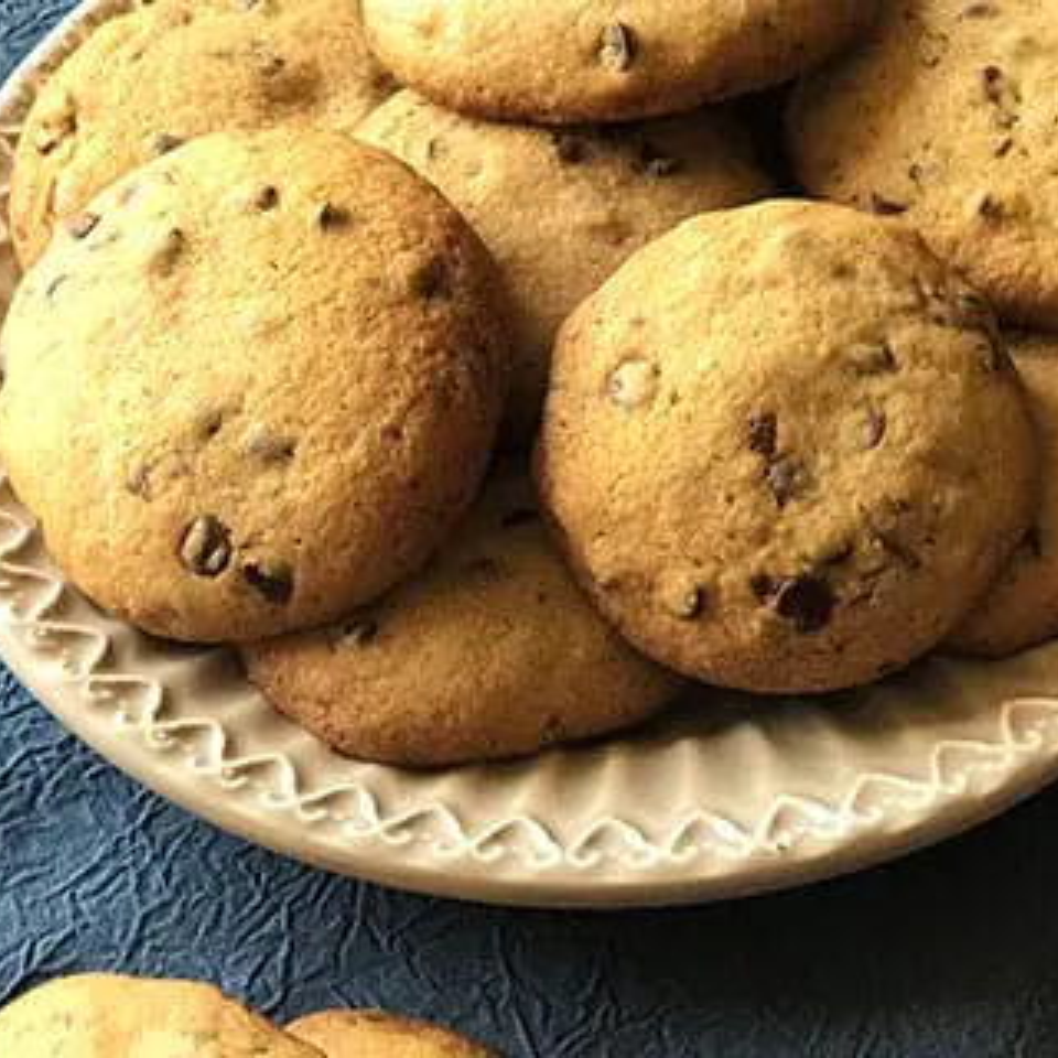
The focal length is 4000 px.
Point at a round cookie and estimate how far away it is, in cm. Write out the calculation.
Location: (252, 388)
Endpoints: (67, 573), (438, 196)
Size in the image = √((438 - 67)² + (573 - 196)²) = 529 px
Actual size ≈ 7.0 cm
Depth = focal length · actual size / size in the image = 4000 · 7.0 / 529 = 52.9 cm
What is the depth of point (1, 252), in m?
0.588
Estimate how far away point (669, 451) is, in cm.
52.7
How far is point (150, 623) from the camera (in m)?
0.536
